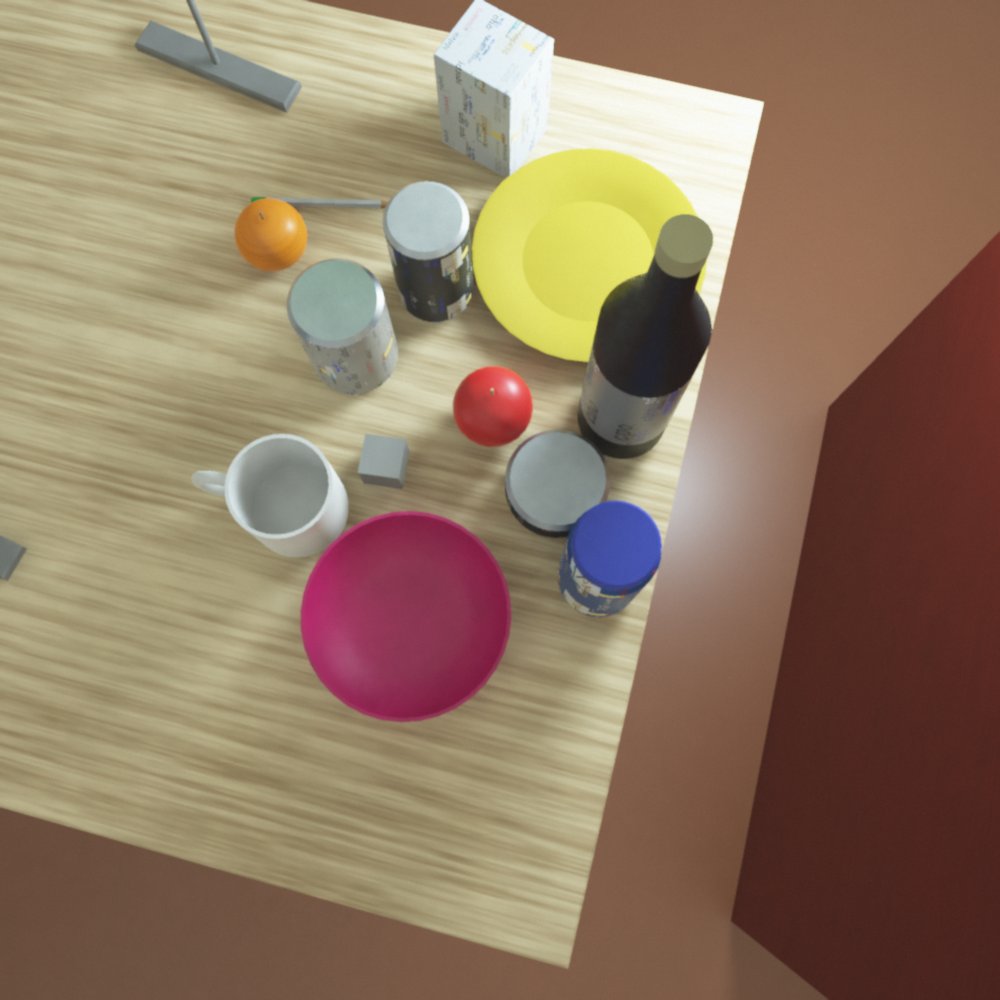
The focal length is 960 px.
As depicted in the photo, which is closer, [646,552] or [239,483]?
[646,552]

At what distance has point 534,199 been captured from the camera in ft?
2.82

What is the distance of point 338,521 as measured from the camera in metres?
0.77

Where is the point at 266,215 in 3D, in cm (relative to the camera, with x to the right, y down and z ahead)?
(-19.6, -23.8, 80.7)

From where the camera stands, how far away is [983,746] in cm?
76.5

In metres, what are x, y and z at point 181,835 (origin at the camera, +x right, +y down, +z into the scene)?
(-0.245, 0.258, 0.742)

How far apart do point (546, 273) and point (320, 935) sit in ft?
3.27

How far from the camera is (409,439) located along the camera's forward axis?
818 millimetres

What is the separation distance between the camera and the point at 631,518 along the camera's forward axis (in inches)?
25.71

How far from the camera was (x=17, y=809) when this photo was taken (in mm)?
747

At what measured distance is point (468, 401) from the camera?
76.6 centimetres

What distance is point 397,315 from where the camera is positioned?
84.5 cm

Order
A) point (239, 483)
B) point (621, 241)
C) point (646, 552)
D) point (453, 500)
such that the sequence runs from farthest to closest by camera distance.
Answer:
point (621, 241)
point (453, 500)
point (239, 483)
point (646, 552)

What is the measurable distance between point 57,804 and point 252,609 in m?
0.21

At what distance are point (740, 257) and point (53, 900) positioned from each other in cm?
143.5

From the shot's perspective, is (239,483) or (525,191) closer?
(239,483)

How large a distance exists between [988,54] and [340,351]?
5.006 ft

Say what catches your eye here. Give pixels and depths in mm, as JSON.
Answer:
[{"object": "bowl", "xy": [405, 616], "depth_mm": 777}]
